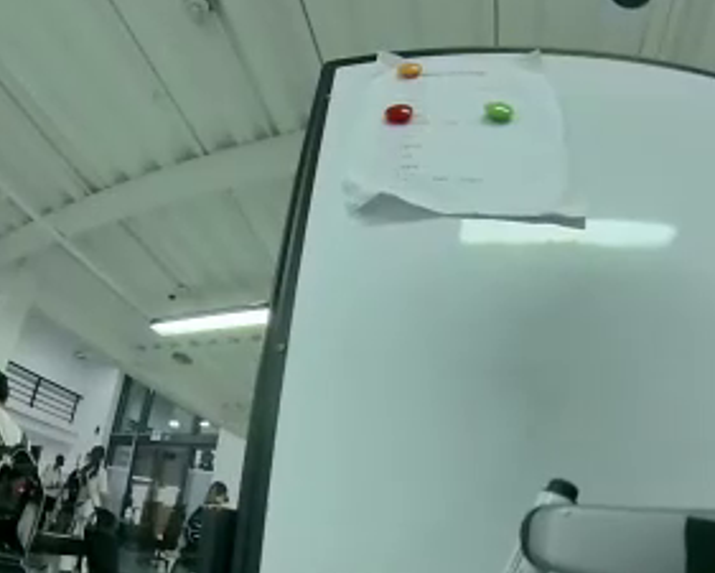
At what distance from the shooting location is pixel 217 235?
7.712 ft

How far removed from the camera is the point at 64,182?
1.97 meters

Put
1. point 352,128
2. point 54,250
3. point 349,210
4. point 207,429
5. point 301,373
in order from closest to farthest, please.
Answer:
point 301,373, point 349,210, point 352,128, point 54,250, point 207,429

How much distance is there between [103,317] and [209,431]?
4.508 ft

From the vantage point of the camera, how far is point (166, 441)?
3.04 meters

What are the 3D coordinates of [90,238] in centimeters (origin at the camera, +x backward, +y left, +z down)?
(-232.1, 175.0, -40.6)

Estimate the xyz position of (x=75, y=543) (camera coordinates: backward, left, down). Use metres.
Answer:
(-1.987, 2.123, 1.739)

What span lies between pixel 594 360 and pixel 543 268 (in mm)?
74

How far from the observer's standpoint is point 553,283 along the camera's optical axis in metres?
0.25

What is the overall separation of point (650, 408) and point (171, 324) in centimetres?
283.0

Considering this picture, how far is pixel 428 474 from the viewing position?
19.3 cm

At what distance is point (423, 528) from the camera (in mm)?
176

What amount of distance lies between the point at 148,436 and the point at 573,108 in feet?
12.37

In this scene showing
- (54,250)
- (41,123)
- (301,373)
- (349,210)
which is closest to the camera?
(301,373)

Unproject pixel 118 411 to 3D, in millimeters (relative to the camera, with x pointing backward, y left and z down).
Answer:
(-3207, 2331, 1090)

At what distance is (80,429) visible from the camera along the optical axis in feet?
10.28

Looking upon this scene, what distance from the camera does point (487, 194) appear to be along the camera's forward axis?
0.31 m

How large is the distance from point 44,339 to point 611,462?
178.46 inches

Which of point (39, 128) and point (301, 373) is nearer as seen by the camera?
point (301, 373)

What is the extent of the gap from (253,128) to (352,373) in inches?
71.32

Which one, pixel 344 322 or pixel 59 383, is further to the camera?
pixel 59 383

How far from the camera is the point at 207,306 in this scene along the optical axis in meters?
2.95
